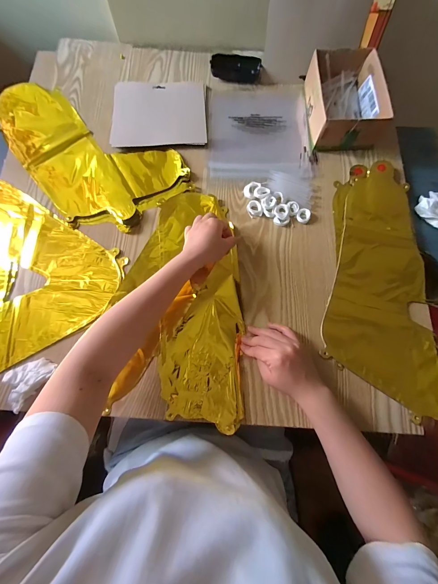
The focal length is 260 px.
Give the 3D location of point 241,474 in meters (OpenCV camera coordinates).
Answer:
(0.027, 0.224, 0.324)

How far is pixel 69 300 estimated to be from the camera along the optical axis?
1.483 ft

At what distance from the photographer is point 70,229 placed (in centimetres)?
49.5

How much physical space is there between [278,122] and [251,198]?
208 mm

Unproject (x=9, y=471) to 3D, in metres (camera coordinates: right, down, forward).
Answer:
(-0.174, 0.149, 0.220)

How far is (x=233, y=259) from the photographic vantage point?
473 millimetres

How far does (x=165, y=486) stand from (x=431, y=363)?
435 mm

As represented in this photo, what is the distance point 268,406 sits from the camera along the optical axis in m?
0.406

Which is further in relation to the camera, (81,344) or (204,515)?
(81,344)

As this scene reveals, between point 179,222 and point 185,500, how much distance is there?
41.0cm

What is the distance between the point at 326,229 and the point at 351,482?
0.397 meters

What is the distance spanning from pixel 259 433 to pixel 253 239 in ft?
1.276

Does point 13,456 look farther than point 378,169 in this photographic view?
No

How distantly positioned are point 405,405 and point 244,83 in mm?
727

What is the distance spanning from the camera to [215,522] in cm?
23.0

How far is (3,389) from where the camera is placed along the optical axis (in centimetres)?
41.0

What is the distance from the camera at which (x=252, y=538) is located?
0.225 m

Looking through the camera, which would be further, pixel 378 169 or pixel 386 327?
pixel 378 169

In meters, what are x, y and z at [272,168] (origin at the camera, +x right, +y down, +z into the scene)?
(0.107, -0.247, 0.529)

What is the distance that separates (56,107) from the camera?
58.6 centimetres

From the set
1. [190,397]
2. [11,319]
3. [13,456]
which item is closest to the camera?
[13,456]

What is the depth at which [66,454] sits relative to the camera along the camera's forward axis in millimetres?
242

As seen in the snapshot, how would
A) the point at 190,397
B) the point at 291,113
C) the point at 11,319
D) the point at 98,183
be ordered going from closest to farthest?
the point at 190,397 → the point at 11,319 → the point at 98,183 → the point at 291,113
